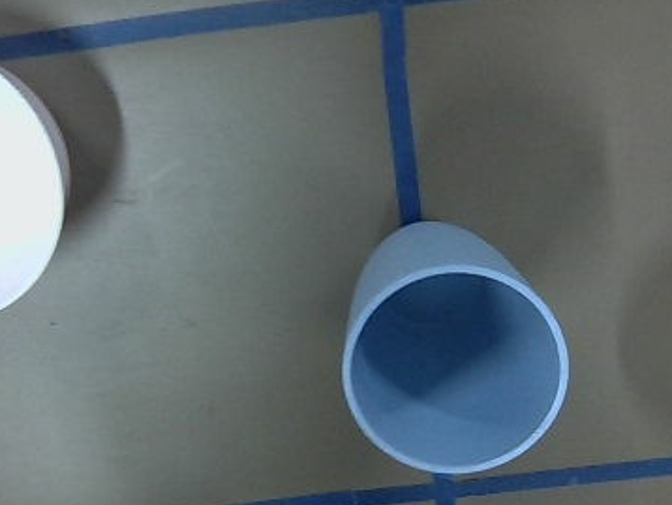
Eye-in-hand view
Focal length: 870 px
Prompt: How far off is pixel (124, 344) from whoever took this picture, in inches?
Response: The depth is 16.3 inches.

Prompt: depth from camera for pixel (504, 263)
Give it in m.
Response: 0.316 metres.

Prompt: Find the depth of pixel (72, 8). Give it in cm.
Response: It's about 36.7 centimetres away.

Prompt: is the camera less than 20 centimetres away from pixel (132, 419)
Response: No

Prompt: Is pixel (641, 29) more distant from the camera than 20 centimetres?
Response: Yes

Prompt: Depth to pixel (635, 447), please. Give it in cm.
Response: Somewhere near 42.6 centimetres.

